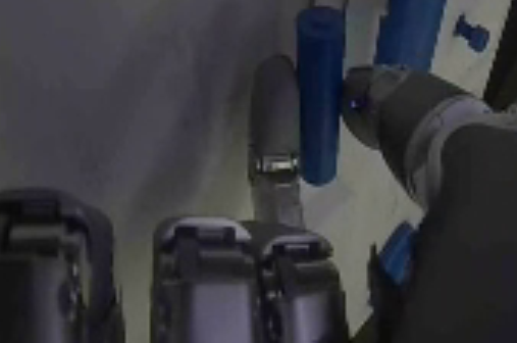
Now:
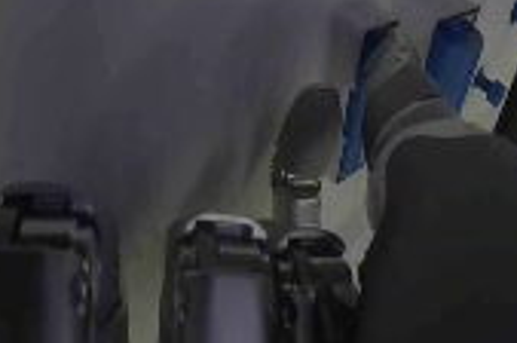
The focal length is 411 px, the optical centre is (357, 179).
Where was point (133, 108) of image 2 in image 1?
[77, 95]
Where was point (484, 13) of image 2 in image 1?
out of view
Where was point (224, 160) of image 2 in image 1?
[186, 138]
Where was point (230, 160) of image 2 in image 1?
[193, 137]
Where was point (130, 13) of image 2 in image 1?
out of view
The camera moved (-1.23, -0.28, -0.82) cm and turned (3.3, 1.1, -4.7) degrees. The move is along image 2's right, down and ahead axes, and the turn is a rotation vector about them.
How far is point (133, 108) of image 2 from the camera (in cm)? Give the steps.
Match in image 1: (77, 95)
Lens distortion: too large to triangulate
Estimated depth ≈ 9.5 cm
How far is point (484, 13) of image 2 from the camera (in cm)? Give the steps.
Match in image 1: out of view, so can't triangulate
Estimated depth ≈ 23.4 cm
